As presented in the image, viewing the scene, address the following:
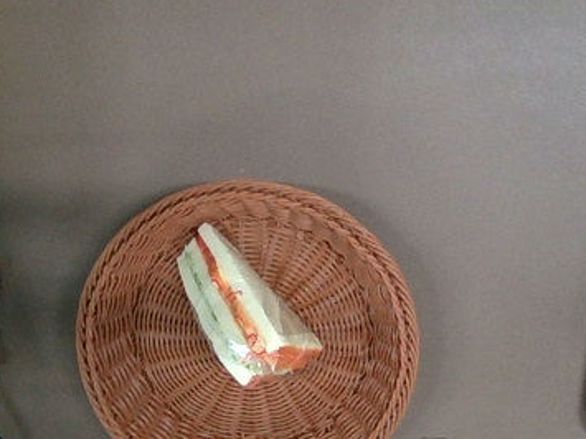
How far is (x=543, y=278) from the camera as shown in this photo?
22.84 inches

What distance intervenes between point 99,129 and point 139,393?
9.53 inches

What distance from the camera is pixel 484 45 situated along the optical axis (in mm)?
544

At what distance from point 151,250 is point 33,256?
0.121m

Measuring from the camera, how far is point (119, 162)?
0.576 m

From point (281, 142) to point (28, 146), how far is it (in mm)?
225

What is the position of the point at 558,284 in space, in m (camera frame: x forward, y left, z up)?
(0.581, -0.246, -0.060)

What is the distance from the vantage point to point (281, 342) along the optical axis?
0.468 m

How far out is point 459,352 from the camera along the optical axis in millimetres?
597

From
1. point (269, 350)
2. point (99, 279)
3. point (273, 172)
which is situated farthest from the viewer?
point (273, 172)

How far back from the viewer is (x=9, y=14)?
0.557 meters

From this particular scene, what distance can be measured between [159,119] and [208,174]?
0.209 ft

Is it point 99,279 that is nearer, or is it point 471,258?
point 99,279

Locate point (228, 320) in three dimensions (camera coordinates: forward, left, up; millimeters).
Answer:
(490, 49, -78)

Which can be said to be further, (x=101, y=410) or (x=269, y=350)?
(x=101, y=410)

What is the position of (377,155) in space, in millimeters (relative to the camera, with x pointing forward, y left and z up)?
(565, -75, 56)

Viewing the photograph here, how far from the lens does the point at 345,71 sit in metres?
0.553

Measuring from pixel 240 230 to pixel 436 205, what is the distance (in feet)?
0.580

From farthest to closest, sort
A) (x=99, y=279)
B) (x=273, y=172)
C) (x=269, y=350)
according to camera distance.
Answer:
1. (x=273, y=172)
2. (x=99, y=279)
3. (x=269, y=350)

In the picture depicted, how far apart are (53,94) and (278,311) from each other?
0.274 metres

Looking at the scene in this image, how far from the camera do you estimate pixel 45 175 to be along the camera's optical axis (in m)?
0.581

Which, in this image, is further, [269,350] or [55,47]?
[55,47]

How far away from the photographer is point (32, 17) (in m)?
0.557
